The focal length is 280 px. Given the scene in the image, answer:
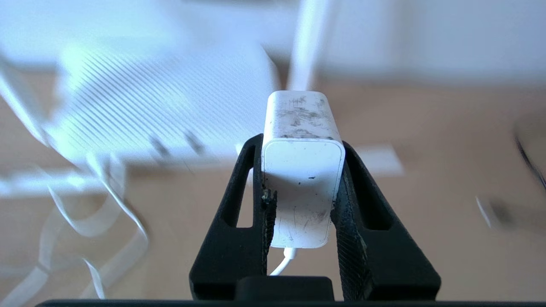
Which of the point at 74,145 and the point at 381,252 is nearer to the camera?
the point at 381,252

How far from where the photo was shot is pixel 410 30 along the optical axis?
0.31 meters

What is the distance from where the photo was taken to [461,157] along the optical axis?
0.32 m

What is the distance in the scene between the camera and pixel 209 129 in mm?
261

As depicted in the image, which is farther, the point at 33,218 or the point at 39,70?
the point at 39,70

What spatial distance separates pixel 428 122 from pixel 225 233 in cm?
33.0

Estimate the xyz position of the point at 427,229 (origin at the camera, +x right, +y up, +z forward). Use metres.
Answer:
(0.155, -0.073, 0.278)

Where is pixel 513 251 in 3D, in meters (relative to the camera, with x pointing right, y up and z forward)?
(0.246, -0.096, 0.281)

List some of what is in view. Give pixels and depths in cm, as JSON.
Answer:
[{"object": "white router", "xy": [162, 111], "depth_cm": 26.2}, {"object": "white adapter", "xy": [303, 170], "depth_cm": 10.3}]

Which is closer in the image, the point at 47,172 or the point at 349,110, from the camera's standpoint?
the point at 47,172

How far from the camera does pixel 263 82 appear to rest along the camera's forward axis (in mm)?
286

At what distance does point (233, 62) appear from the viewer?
11.44 inches

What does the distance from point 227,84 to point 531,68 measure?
447 millimetres

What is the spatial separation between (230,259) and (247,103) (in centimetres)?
21.9

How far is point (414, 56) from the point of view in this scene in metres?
0.35

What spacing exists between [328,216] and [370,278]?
4.6cm

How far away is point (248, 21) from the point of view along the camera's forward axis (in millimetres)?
275

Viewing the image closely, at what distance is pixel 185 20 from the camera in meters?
0.27
